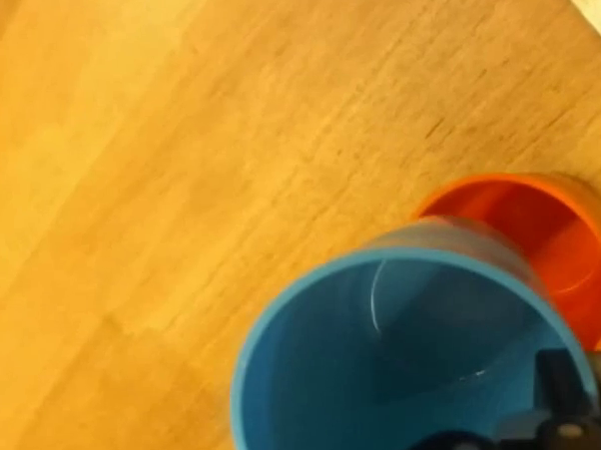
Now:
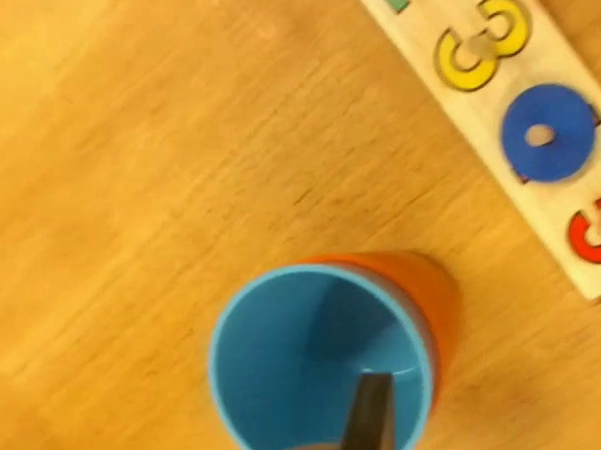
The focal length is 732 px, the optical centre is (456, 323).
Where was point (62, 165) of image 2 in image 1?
[192, 118]
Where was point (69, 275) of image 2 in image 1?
[208, 229]
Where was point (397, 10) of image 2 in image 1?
out of view
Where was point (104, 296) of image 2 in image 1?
[242, 248]
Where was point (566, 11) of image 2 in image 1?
out of view
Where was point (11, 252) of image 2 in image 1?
[152, 211]
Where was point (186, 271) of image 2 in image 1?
[320, 217]
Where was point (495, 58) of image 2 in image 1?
out of view
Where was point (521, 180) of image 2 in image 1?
out of view
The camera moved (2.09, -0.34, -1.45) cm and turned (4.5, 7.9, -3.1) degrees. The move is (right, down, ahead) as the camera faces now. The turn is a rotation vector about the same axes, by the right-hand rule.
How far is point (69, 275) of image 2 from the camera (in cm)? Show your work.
Match in image 1: (208, 229)
Lens distortion: small
With the camera's turn undone = (208, 229) rotated by (-4.5, -7.9, 3.1) degrees = (96, 267)
Parallax in x = 96 - 69 = 27 px
Pixels from centre = 96 - 456 = -360 px
Depth = (focal length * move right - pixels from centre * move ahead) / parallax = (732 * 2.09 - (-360) * (-1.45)) / 27 = (1529.88 - 522) / 27 = 1007.88 / 27 = 37.3 cm
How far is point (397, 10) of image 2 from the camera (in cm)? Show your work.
Match in image 1: out of view, so can't triangulate
Depth ~ 29.7 cm
